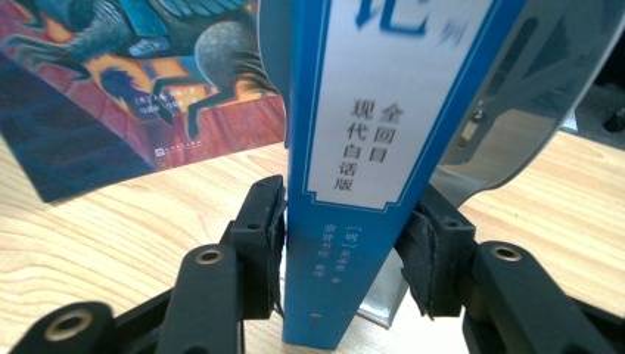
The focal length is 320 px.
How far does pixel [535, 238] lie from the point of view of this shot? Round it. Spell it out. twenty-two centimetres
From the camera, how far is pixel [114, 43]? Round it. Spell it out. eighteen centimetres
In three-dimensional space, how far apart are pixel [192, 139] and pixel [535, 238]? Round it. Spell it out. twenty-five centimetres
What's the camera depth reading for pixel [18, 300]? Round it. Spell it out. sixteen centimetres
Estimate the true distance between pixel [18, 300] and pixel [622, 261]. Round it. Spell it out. thirty-six centimetres
